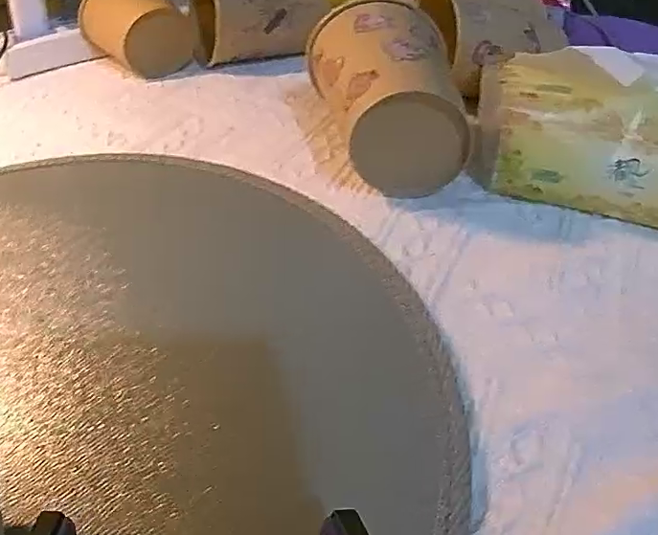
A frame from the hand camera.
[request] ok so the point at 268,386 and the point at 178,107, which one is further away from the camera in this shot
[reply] The point at 178,107
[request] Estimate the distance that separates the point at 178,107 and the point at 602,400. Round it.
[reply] 0.27 meters
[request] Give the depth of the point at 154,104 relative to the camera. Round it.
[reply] 0.34 meters
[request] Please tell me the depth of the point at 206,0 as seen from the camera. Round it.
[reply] 0.39 meters
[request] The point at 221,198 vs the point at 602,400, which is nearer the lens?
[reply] The point at 602,400
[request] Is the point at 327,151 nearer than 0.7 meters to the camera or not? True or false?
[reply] True
